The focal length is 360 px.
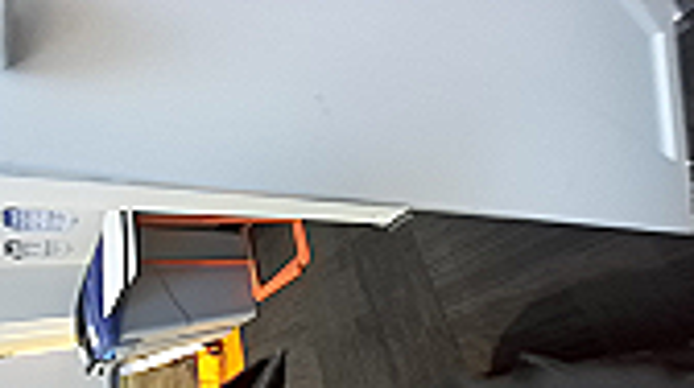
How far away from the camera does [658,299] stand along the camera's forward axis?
639 millimetres

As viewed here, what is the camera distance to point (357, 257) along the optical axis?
124.9cm

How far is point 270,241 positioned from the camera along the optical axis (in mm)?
1686

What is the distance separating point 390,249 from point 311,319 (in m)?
0.50

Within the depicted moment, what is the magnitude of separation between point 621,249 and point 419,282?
491mm

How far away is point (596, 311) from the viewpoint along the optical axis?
708 millimetres

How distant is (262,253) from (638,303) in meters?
1.42

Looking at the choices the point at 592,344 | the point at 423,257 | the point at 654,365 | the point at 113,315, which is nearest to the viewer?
the point at 654,365

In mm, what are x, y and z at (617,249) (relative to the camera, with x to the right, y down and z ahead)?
(542, 101, 692)

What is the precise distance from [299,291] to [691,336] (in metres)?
1.18

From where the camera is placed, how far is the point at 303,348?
1.44 metres

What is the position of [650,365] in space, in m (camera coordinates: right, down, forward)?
(0.425, 0.228, 0.485)

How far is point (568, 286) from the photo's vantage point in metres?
0.75

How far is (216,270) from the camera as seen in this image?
179.4cm

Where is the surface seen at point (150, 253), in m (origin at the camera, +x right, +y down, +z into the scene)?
(-0.868, 0.264, 1.676)

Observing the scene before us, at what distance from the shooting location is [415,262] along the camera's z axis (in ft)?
3.46

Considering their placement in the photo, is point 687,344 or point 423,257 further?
point 423,257

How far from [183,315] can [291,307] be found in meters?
0.54

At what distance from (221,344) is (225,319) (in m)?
0.40

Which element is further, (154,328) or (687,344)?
(154,328)

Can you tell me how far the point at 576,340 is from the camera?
0.73 meters

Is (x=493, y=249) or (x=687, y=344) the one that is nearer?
(x=687, y=344)

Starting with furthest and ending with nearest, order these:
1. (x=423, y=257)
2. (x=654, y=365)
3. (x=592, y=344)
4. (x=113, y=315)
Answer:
(x=113, y=315) → (x=423, y=257) → (x=592, y=344) → (x=654, y=365)
